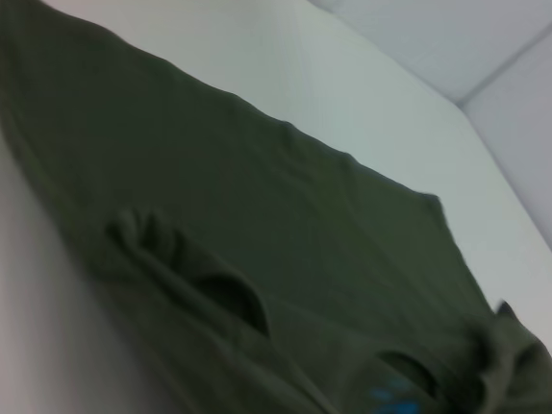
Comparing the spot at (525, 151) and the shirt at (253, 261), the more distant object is the spot at (525, 151).
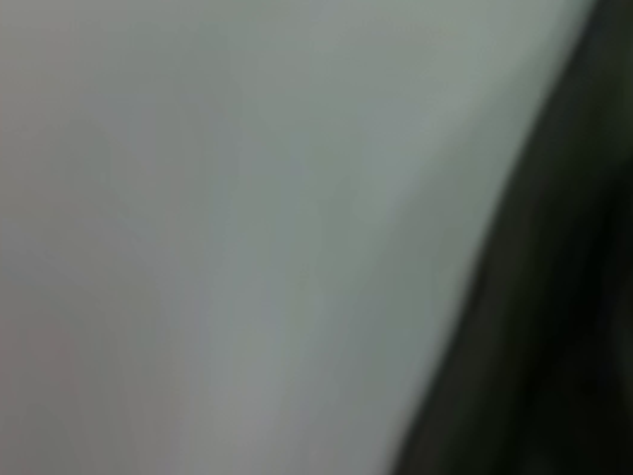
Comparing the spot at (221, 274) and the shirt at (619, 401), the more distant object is the shirt at (619, 401).
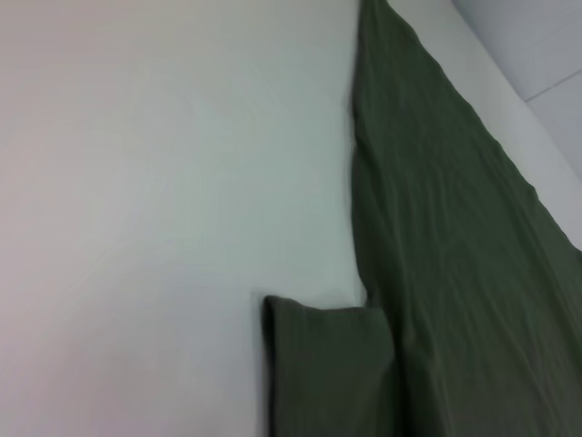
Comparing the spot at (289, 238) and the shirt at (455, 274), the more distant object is the shirt at (455, 274).
